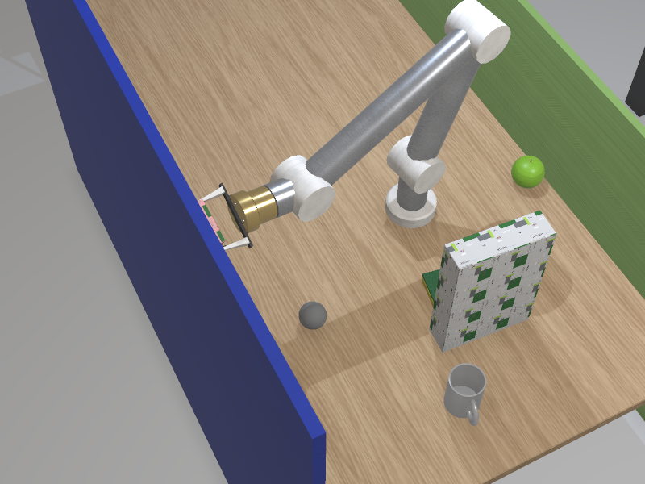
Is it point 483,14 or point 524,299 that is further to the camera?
point 524,299

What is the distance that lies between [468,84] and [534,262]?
0.36 m

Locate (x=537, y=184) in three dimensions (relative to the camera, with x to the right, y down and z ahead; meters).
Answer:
(0.474, -0.127, 2.212)

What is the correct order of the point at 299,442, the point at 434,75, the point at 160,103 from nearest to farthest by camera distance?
the point at 299,442 < the point at 434,75 < the point at 160,103

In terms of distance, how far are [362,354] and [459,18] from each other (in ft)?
2.21

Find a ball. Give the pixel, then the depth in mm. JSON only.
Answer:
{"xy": [312, 315], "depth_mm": 1988}

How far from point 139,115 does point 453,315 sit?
70.0 cm

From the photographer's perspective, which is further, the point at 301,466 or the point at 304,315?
the point at 304,315

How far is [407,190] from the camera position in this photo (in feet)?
6.92

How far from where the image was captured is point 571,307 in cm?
206.3

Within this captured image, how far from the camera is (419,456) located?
1.87m

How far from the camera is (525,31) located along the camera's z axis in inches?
95.78

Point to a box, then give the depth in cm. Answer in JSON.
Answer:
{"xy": [490, 280], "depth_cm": 183.8}

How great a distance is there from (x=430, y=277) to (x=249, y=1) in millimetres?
962

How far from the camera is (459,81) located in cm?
191.1

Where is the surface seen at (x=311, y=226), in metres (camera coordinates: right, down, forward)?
(-0.024, -0.034, 2.180)

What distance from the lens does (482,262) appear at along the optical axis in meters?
1.77

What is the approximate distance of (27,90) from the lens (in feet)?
10.84

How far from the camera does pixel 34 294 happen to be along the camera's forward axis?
9.336 ft
